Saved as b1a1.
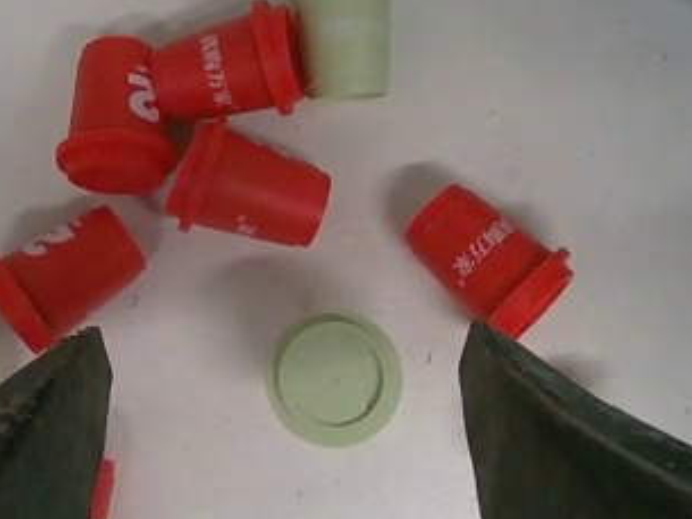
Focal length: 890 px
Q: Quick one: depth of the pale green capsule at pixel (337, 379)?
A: Around 237 mm
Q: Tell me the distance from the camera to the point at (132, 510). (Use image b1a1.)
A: Around 268 mm
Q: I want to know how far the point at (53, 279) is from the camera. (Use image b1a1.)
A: Around 245 mm
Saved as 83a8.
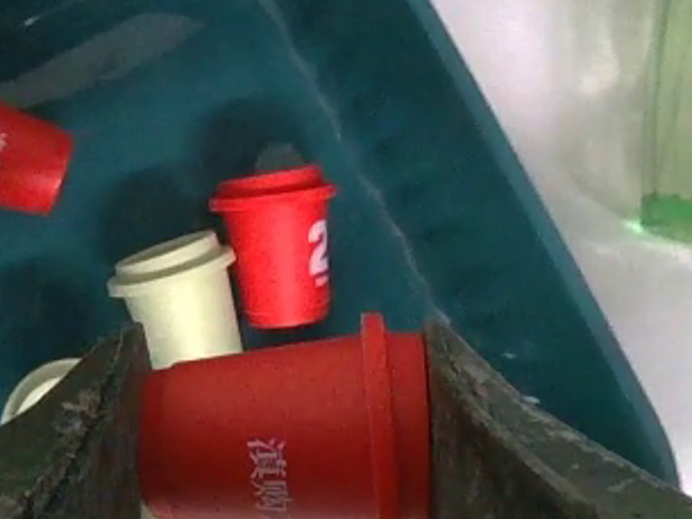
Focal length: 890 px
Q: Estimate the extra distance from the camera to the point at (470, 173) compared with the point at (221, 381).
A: Around 114 mm
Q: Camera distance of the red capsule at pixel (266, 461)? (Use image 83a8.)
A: Around 122 mm
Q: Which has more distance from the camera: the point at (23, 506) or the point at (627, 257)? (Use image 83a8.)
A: The point at (627, 257)
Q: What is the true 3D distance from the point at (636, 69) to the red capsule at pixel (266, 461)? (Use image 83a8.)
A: Around 250 mm
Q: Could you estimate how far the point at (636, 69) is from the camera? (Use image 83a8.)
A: Around 325 mm
